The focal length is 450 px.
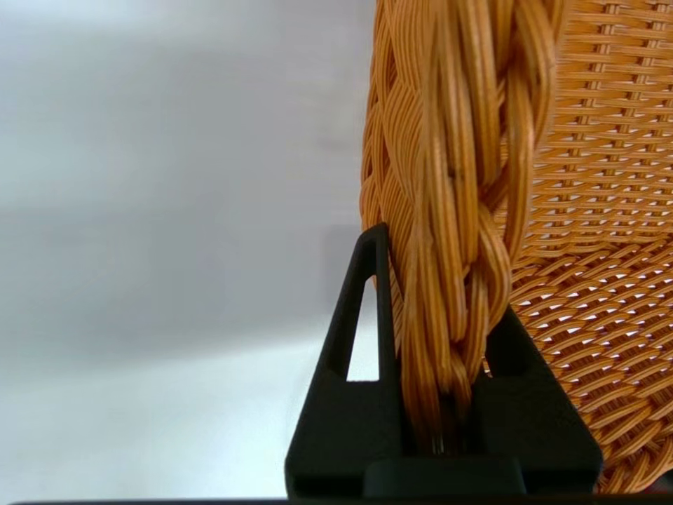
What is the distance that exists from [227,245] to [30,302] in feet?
0.262

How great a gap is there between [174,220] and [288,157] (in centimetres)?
5.8

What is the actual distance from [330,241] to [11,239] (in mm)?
134

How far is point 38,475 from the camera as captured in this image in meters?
0.226

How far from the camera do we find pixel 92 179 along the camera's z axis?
7.30 inches

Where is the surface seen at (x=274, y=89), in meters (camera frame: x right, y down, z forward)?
(-0.026, -0.070, 0.200)

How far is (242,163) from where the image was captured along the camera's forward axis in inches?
8.16

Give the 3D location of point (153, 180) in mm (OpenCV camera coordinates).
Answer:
(-75, -30, 195)

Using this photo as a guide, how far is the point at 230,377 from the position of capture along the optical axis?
9.89 inches

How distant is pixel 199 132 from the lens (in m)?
0.194

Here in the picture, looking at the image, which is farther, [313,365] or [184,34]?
[313,365]

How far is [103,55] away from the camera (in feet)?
0.560

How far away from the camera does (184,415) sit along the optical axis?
24.8cm

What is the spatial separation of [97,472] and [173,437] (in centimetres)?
3.7

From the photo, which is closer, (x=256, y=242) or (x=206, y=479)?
(x=256, y=242)

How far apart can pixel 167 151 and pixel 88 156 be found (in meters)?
0.028

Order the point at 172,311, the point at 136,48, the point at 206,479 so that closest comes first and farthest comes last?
the point at 136,48 < the point at 172,311 < the point at 206,479

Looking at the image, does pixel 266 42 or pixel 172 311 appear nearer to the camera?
pixel 266 42

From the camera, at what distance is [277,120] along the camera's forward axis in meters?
0.206

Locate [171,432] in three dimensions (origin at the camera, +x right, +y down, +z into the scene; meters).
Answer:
(-0.087, 0.096, 0.249)

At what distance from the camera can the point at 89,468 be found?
236 mm

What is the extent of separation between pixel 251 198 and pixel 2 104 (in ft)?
0.303

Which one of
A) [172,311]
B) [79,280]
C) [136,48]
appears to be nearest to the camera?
[136,48]
